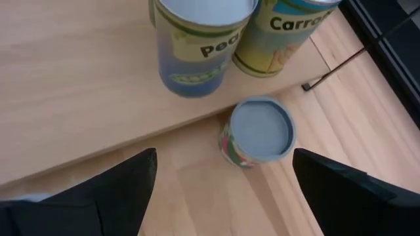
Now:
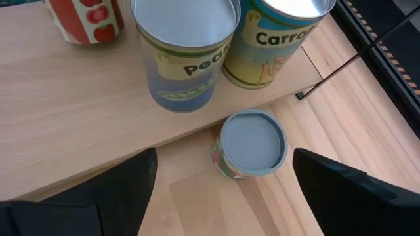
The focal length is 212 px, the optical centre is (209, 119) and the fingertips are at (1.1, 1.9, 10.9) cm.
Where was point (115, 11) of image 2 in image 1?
out of view
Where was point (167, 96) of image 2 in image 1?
[179, 80]
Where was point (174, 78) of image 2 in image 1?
[188, 60]
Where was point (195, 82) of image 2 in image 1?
[209, 65]
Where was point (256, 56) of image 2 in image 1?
[268, 42]
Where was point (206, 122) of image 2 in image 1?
[215, 108]
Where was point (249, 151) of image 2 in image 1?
[258, 137]
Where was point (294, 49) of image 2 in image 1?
[306, 37]
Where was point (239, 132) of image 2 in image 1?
[248, 118]
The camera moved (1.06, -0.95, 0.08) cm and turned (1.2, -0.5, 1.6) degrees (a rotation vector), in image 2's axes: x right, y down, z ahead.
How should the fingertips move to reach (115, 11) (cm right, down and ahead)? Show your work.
Match in image 1: out of view, so can't triangulate
Depth ≈ 19.8 cm
Right of the camera = (x − centre x) × depth ÷ focal length = (115 − 209) × 19.8 ÷ 212 = -8.8 cm
Down from the camera = (y − centre y) × depth ÷ focal length = (11 − 119) × 19.8 ÷ 212 = -10.1 cm
From the fingertips = (right, down, depth) − fingertips = (-8.8, -10.1, 19.8) − (1.1, 1.9, 10.9) = (-9.9, -12.0, 8.9) cm
If I closed now, would that point be between the fingertips? no
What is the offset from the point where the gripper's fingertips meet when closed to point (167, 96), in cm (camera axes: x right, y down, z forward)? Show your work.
Match in image 1: (179, 80)
Lens distortion: small
Without the rotation = (179, 80) rotated by (-1.2, 0.5, -1.6) degrees = (180, 85)
Parallax in x = 180 − 167 = 13 px
Pixels from centre = 180 − 209 = -29 px
Depth = (focal length × move right − pixels from centre × move ahead) ÷ parallax = (212 × 1.06 − (-29) × 0.08) ÷ 13 = (224.72 − (-2.32)) ÷ 13 = 227.04 ÷ 13 = 17.5 cm
Right of the camera = (x − centre x) × depth ÷ focal length = (167 − 209) × 17.5 ÷ 212 = -3.5 cm
Down from the camera = (y − centre y) × depth ÷ focal length = (96 − 119) × 17.5 ÷ 212 = -1.9 cm
From the fingertips = (right, down, depth) − fingertips = (-3.5, -1.9, 17.5) − (1.1, 1.9, 10.9) = (-4.6, -3.8, 6.6) cm
If I closed now, would that point be between the fingertips? no
